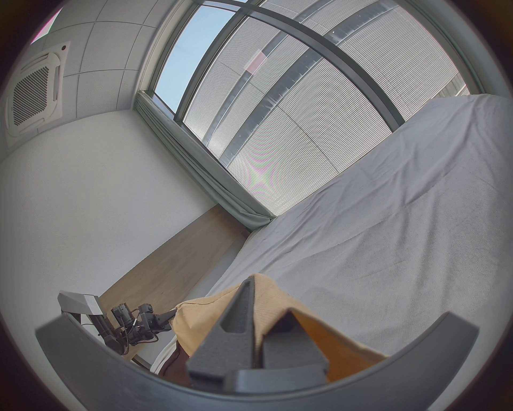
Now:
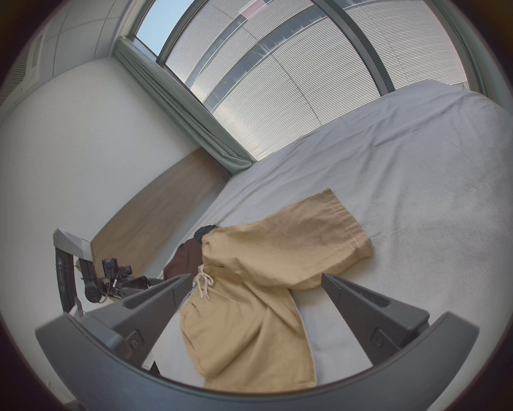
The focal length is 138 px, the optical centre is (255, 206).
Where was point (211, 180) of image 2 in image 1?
[229, 237]
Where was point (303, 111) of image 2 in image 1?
[318, 161]
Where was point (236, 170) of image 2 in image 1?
[254, 227]
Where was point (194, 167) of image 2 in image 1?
[212, 225]
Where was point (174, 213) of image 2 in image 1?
[191, 274]
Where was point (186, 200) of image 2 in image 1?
[203, 260]
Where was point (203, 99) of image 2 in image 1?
[219, 156]
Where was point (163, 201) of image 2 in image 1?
[180, 261]
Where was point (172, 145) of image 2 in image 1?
[190, 202]
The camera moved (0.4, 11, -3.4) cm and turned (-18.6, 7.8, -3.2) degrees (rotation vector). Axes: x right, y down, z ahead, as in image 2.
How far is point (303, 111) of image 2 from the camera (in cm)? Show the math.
Same point in image 1: (318, 161)
Lens distortion: too large to triangulate
Estimated depth ~ 93.9 cm
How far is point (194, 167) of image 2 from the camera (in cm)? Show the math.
Same point in image 1: (212, 225)
Lens distortion: small
Corrected for the turn = (212, 225) rotated by (18.6, -7.8, 3.2) degrees = (190, 176)
Shift in y = 176 - 167 = 9 px, too small to triangulate
Estimated depth ~ 122.3 cm
